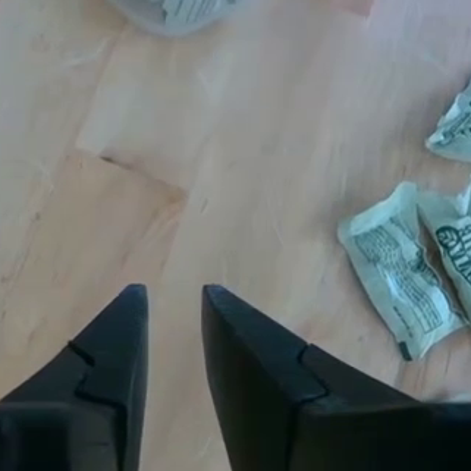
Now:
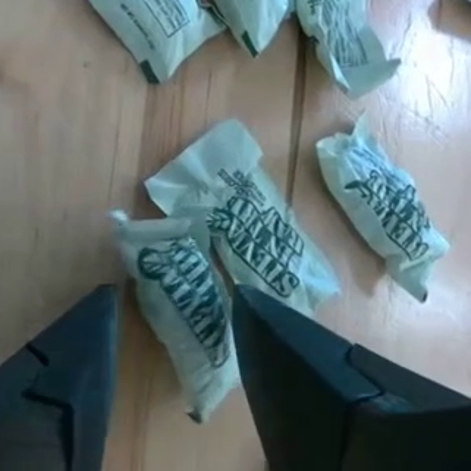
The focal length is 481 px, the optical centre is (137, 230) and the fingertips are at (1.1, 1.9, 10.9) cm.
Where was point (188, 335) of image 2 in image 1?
out of view
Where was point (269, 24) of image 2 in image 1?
out of view
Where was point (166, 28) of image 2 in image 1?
[424, 327]
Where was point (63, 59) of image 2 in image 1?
[345, 333]
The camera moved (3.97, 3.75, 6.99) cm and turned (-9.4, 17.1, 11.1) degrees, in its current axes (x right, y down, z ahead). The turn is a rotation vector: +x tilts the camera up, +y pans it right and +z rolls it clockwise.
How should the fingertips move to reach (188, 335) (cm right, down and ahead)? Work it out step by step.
Match in image 1: out of view, so can't triangulate
Estimated depth: about 10.6 cm
Right of the camera = (x - centre x) * depth / focal length = (188 - 137) * 10.6 / 481 = 1.1 cm
Down from the camera = (y - centre y) * depth / focal length = (335 - 230) * 10.6 / 481 = 2.3 cm
Offset = (right, down, depth) - fingertips = (1.1, 2.3, 10.6) - (1.1, 1.9, 10.9) = (0.0, 0.4, -0.3) cm
Between the fingers? yes
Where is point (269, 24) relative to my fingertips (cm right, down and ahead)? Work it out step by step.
Match in image 1: out of view, so can't triangulate
Estimated depth: about 12.2 cm
Right of the camera = (x - centre x) * depth / focal length = (269 - 137) * 12.2 / 481 = 3.3 cm
Down from the camera = (y - centre y) * depth / focal length = (24 - 230) * 12.2 / 481 = -5.2 cm
Offset = (right, down, depth) - fingertips = (3.3, -5.2, 12.2) - (1.1, 1.9, 10.9) = (2.2, -7.1, 1.3) cm
Between the fingers? no
